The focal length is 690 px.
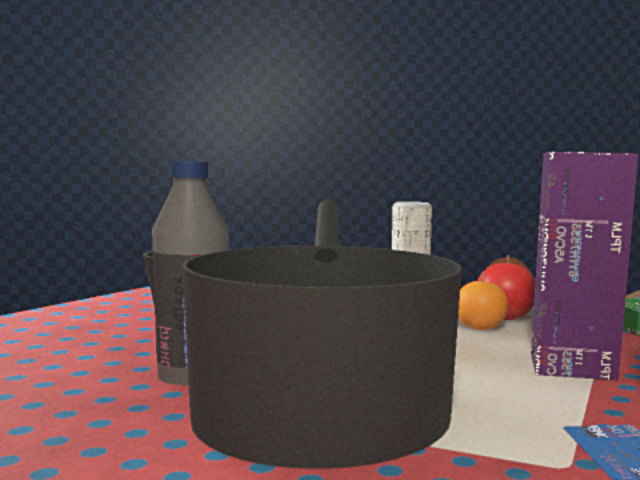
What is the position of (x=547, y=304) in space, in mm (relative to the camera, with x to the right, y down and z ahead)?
(203, 58, 595)

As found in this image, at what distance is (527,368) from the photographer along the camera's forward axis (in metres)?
0.624

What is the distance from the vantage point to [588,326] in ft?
1.929

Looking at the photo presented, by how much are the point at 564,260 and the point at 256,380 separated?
0.310 metres

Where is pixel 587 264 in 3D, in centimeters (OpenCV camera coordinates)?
(23.4, 2.1, 58.3)

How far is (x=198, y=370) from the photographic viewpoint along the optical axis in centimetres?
46.0

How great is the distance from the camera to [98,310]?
0.873 meters

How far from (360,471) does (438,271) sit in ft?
0.601

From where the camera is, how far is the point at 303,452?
420mm

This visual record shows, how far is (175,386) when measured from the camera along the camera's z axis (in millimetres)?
583

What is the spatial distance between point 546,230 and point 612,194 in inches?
2.50

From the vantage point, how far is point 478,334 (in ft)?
2.474

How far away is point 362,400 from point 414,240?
509mm

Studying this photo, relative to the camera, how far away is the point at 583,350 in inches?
23.28
